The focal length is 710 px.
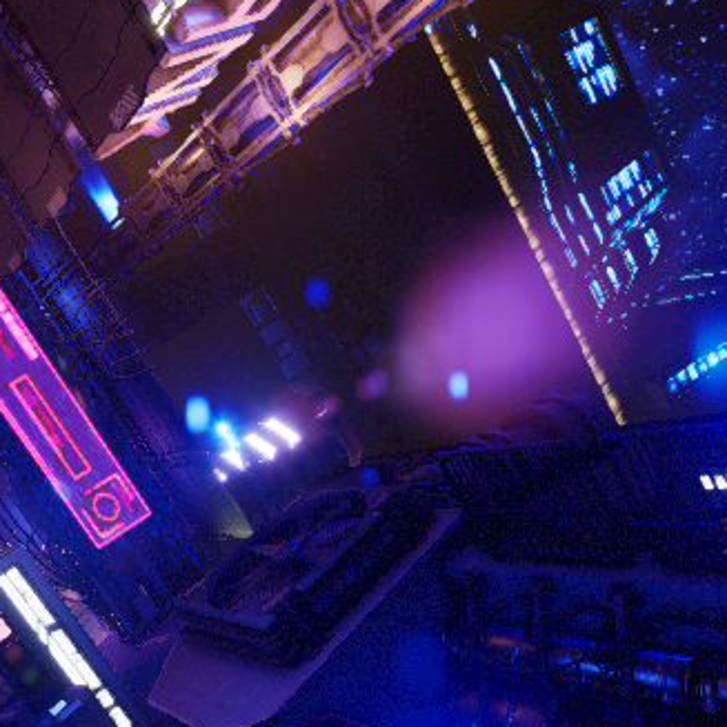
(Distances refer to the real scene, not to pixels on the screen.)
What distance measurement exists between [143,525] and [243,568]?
52.1 feet

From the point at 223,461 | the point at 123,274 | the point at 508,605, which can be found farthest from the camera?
the point at 223,461

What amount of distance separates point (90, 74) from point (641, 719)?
48.0 feet

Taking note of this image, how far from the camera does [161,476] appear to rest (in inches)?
1193

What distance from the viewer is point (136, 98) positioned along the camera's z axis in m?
13.2

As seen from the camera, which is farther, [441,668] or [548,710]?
[441,668]

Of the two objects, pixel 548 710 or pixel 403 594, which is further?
pixel 403 594

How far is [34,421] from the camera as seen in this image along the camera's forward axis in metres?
28.3

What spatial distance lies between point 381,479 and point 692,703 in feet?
101

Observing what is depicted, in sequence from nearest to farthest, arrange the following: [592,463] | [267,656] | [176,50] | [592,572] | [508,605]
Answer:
[592,572], [267,656], [508,605], [176,50], [592,463]

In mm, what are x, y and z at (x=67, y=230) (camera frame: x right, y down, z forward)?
(-27406, -12079, 65740)

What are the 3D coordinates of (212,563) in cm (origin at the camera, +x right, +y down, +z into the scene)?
(-680, 904, 3121)

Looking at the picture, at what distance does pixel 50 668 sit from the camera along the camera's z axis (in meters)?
14.0

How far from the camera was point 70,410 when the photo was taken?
28.8 metres

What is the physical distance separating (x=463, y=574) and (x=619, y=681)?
344 centimetres

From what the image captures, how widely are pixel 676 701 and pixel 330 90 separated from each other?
21423mm

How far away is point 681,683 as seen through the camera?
31.4 feet

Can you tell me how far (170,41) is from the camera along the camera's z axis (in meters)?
20.6

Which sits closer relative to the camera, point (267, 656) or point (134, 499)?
point (267, 656)

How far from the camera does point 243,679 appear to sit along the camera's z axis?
485 inches

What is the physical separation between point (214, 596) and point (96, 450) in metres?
16.7

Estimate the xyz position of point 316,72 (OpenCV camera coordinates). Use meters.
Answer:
(-1.72, -10.33, 26.02)

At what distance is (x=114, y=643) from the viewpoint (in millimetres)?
31415
